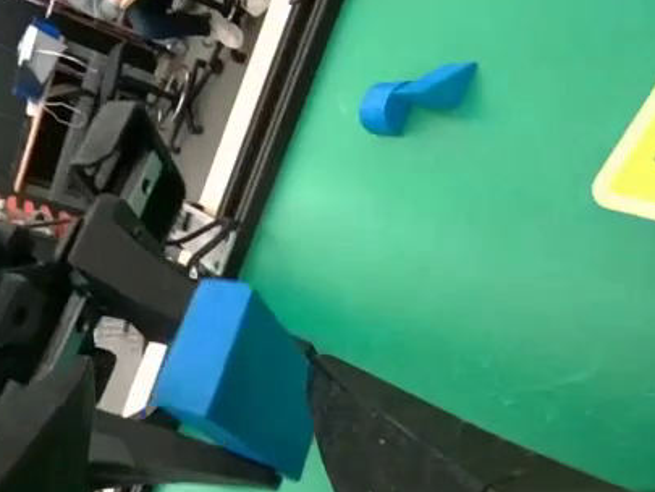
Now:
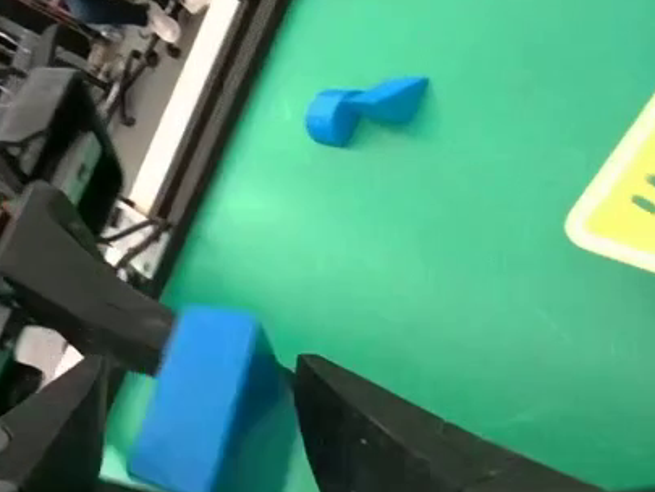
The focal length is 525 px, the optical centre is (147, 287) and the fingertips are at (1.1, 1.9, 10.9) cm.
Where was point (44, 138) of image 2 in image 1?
[114, 158]
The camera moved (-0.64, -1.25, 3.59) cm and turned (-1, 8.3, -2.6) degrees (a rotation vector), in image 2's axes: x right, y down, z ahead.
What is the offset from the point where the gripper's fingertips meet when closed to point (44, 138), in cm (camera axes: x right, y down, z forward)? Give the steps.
Same point in image 1: (114, 158)
Lens distortion: small
Without the rotation = (114, 158) rotated by (1, -8.3, 2.6) degrees = (42, 143)
Shift in y = 143 - 138 = 5 px, too small to triangulate
Estimated depth ≈ 16.1 cm
Right of the camera = (x - centre x) × depth / focal length = (44 - 147) × 16.1 / 525 = -3.2 cm
Down from the camera = (y - centre y) × depth / focal length = (138 - 287) × 16.1 / 525 = -4.6 cm
From the fingertips = (right, down, depth) - fingertips = (-3.2, -4.6, 16.1) - (1.1, 1.9, 10.9) = (-4.3, -6.5, 5.2) cm
Between the fingers? no
